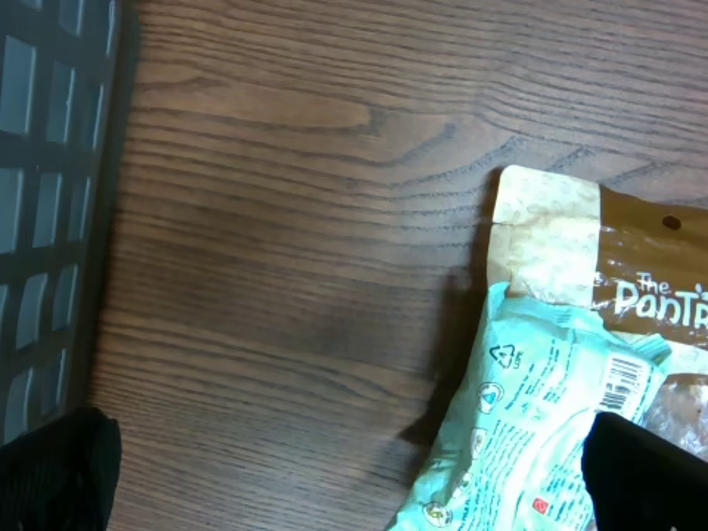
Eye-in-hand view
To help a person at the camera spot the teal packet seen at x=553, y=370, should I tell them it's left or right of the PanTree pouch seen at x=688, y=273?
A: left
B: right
A
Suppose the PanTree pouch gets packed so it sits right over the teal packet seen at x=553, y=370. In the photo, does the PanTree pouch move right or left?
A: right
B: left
B
